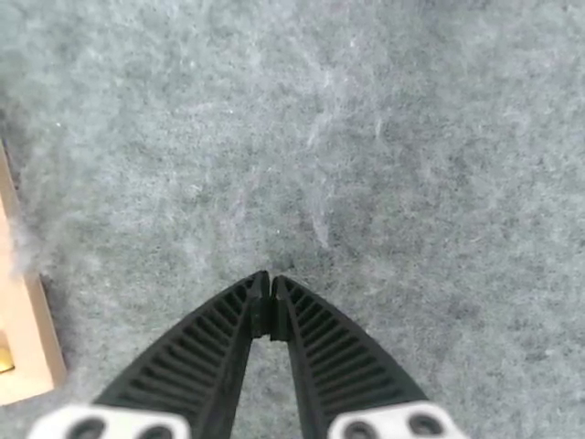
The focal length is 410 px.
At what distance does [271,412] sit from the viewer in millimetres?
147

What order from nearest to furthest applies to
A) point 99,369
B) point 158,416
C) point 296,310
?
1. point 158,416
2. point 296,310
3. point 99,369

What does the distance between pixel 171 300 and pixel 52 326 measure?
4.0 centimetres

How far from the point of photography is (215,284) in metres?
0.146

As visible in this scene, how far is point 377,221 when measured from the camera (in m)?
0.152

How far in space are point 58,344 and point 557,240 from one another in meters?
0.184

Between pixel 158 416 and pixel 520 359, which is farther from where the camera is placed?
pixel 520 359

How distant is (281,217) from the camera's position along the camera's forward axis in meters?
0.148

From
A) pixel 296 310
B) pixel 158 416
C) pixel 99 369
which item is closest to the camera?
pixel 158 416

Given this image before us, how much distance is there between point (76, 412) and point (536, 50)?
0.185 metres

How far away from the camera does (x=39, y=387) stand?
133mm

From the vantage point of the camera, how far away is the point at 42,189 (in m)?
0.142

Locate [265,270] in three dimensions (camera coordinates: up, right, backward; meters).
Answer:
(-0.020, -0.008, -0.146)

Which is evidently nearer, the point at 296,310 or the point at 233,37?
the point at 296,310

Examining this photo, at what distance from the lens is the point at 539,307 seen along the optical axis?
15.8 centimetres

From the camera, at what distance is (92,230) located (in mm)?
143

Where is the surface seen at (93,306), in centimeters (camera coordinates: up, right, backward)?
(-3.2, -6.7, -14.3)

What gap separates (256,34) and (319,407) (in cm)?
12.3

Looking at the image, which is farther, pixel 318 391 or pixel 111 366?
pixel 111 366

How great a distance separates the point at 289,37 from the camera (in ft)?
0.491

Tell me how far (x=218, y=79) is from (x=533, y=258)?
0.440 ft

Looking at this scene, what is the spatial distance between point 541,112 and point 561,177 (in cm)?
2.6

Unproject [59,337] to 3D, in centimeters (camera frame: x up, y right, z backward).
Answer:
(-4.2, -7.8, -14.2)
